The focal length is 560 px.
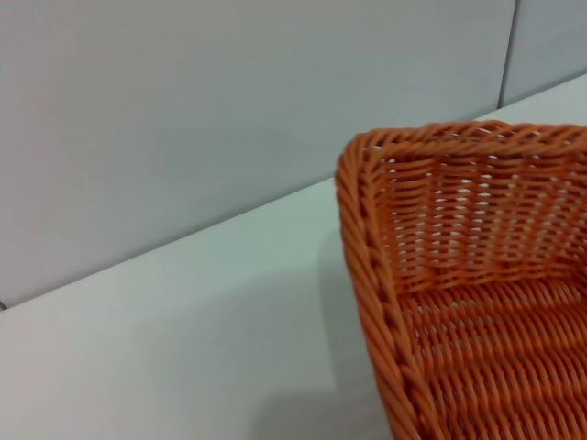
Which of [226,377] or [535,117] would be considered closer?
[226,377]

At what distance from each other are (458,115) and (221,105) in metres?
0.202

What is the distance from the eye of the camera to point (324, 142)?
0.412 metres

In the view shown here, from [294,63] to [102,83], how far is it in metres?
0.117

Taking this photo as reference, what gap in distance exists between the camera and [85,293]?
401 mm

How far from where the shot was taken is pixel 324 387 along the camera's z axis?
32.5cm

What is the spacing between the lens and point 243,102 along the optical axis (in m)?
0.357

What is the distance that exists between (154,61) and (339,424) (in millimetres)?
225

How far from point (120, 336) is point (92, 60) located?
0.179 meters

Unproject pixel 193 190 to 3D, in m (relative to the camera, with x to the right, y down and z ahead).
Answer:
(-0.067, -0.023, 0.394)

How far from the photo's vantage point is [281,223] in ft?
1.343

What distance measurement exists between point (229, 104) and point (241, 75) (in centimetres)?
2.0

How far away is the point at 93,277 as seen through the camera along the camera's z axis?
0.409 m

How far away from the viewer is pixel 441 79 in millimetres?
412

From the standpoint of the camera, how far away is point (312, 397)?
323 mm

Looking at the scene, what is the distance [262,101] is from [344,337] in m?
0.159

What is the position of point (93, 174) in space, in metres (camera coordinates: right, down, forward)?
(-0.121, -0.030, 0.351)

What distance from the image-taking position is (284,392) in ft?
1.078

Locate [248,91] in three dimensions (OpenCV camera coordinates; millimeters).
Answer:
(-25, -83, 352)

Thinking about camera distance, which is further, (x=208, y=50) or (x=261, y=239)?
(x=261, y=239)

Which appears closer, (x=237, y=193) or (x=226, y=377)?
(x=226, y=377)
